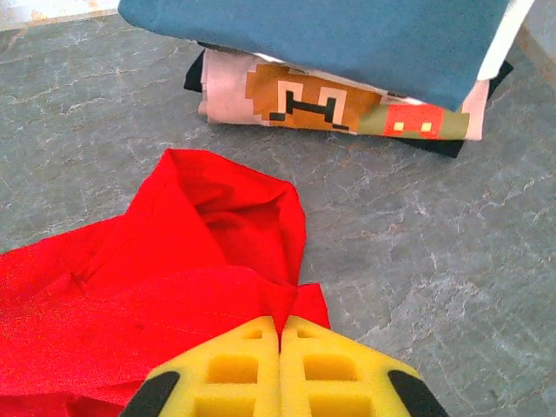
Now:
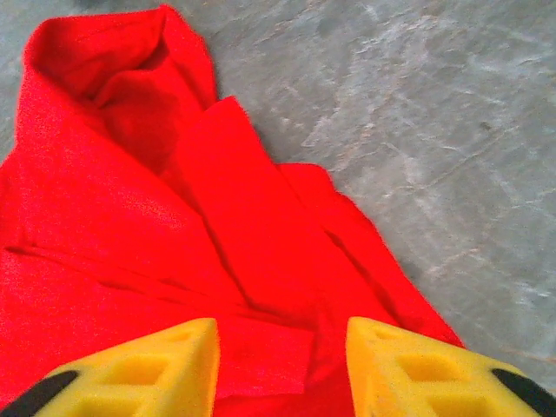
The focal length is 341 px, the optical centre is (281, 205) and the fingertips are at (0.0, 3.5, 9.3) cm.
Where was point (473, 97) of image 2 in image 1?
[489, 365]
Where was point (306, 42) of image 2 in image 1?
[380, 257]
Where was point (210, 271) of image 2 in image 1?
out of view
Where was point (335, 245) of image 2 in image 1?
out of view
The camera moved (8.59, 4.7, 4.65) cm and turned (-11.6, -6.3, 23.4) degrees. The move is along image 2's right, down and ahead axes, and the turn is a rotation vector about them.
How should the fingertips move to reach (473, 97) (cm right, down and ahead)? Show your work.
Match in image 1: (489, 365)
Lens distortion: small
With the camera's turn undone = (489, 365) rotated by (11.6, 6.3, -23.4) degrees = (568, 195)
Parallax in y = 195 − 97 = 98 px
Pixels from centre = 195 − 205 = -10 px
Depth = (focal length × move down − pixels from centre × move ahead) / parallax = (341 × 4.7 − (-10) × 4.65) / 98 = (1602.7 − (-46.5)) / 98 = 1649.2 / 98 = 16.8 cm
Right of the camera ≈ 9.6 cm
Down from the camera ≈ -5.4 cm
Offset = (right, down, depth) − fingertips = (9.6, -5.4, 16.8) − (0.0, 3.5, 9.3) = (9.6, -8.9, 7.5) cm
Would the fingertips close on that exact spot? no
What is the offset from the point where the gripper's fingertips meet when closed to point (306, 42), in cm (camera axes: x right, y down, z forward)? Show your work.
Match in image 1: (380, 257)
Lens distortion: small
With the camera's turn undone = (380, 257) rotated by (11.6, 6.3, -23.4) degrees = (421, 137)
Parallax in x = 421 − 306 = 115 px
Pixels from centre = 421 − 281 = 140 px
Depth = (focal length × move right − pixels from centre × move ahead) / parallax = (341 × 8.59 − 140 × 4.65) / 115 = (2929.19 − 651) / 115 = 2278.19 / 115 = 19.8 cm
Right of the camera = (x − centre x) × depth / focal length = (306 − 281) × 19.8 / 341 = 1.5 cm
Down from the camera = (y − centre y) × depth / focal length = (42 − 205) × 19.8 / 341 = -9.5 cm
Offset = (right, down, depth) − fingertips = (1.5, -9.5, 19.8) − (0.0, 3.5, 9.3) = (1.5, -13.0, 10.5) cm
Would the fingertips close on that exact spot? no
